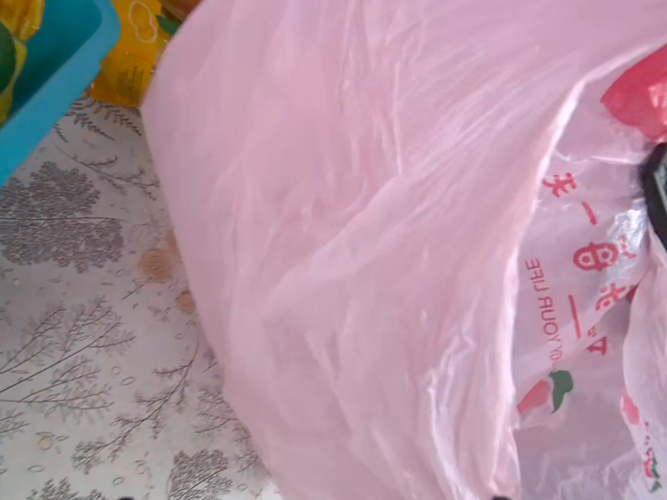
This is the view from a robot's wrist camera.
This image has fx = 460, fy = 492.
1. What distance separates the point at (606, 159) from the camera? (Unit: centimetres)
about 17.8 centimetres
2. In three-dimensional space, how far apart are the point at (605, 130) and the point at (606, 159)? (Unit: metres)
about 0.010 metres
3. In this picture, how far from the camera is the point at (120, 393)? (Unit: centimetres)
about 32.7 centimetres
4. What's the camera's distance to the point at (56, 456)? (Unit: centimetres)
about 28.5 centimetres
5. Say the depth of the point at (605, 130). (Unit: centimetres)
about 17.8 centimetres
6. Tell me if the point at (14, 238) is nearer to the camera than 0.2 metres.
no
